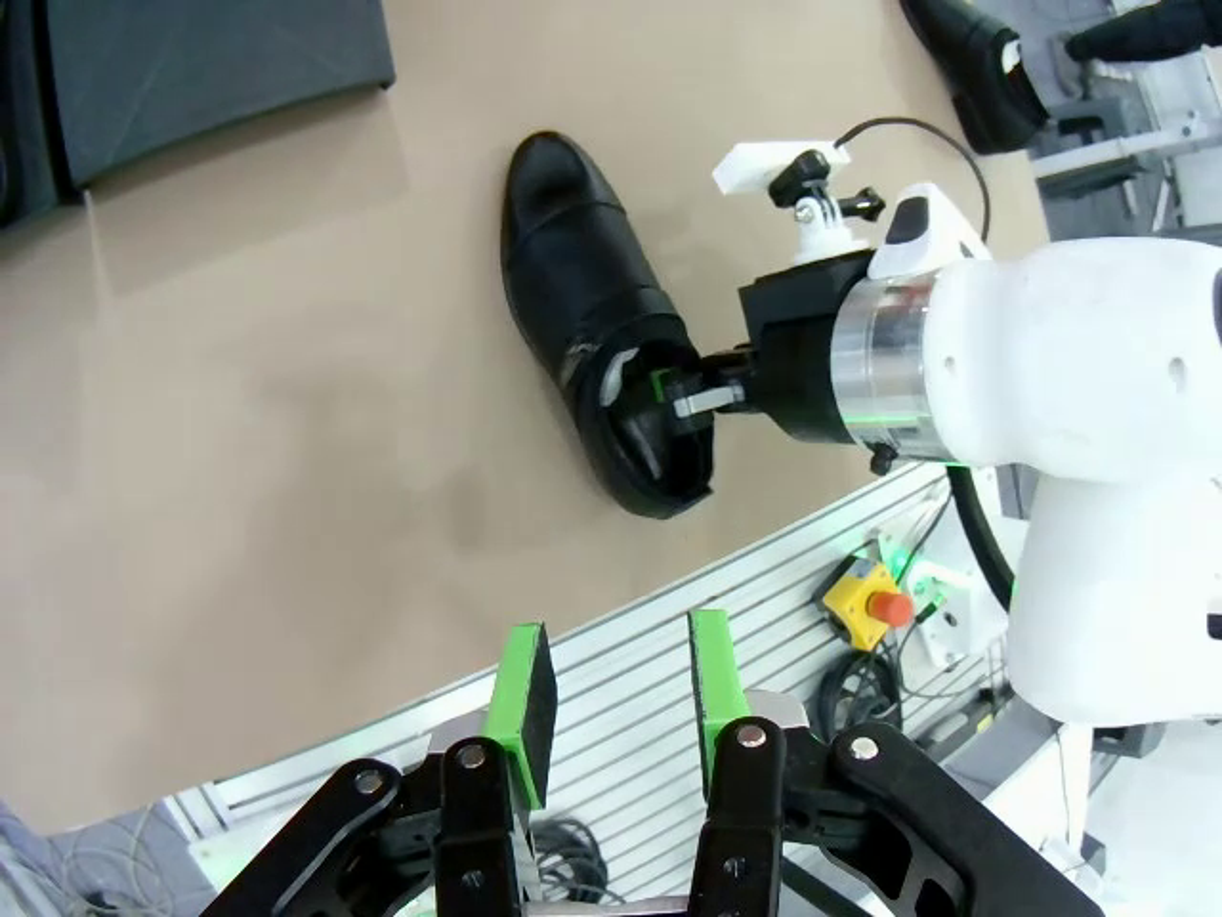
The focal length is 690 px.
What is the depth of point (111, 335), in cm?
36.2
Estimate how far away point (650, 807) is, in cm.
70.5
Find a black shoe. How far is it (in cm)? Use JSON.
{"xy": [587, 304], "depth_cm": 42.6}
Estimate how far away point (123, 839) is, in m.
1.058
